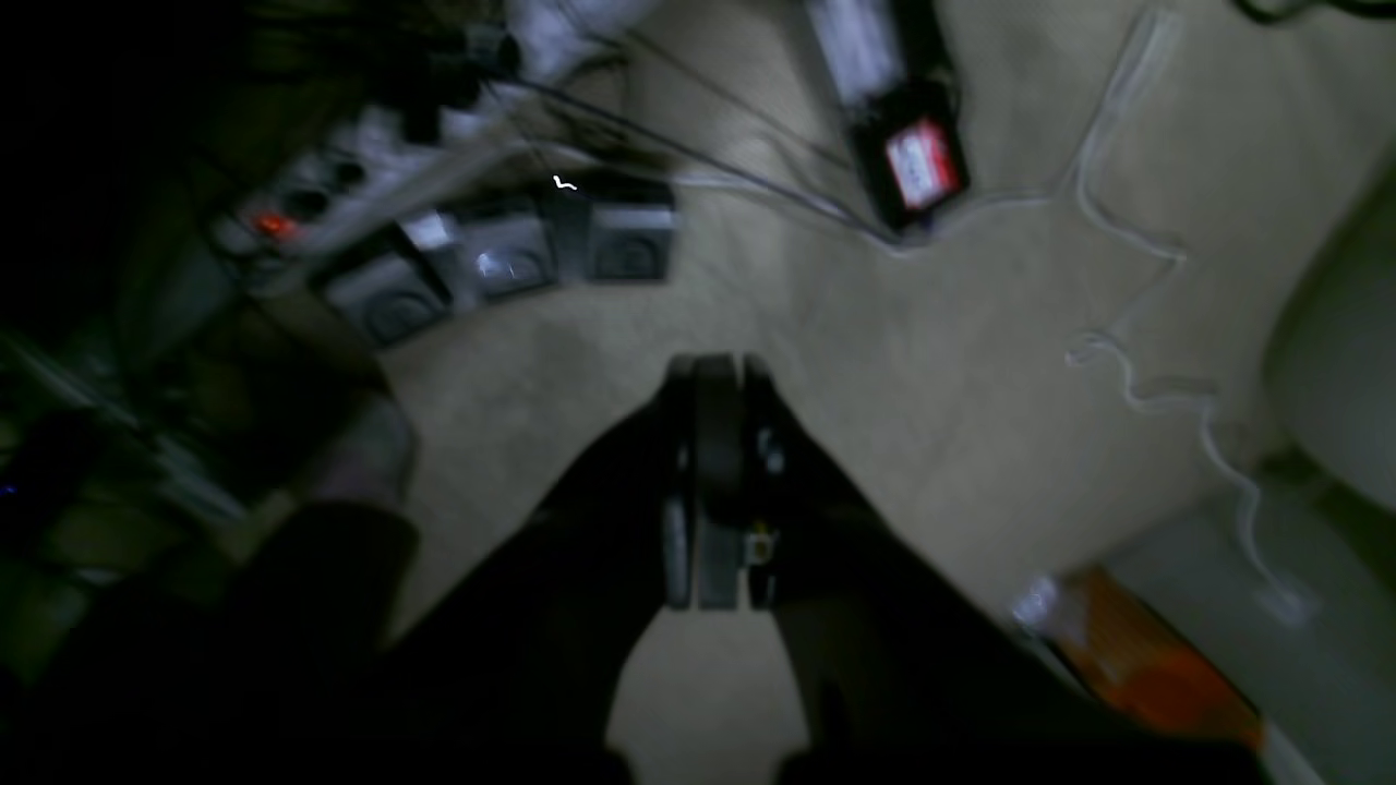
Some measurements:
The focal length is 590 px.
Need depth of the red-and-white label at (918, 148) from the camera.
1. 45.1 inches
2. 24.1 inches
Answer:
2
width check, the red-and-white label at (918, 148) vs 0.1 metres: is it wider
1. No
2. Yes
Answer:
1
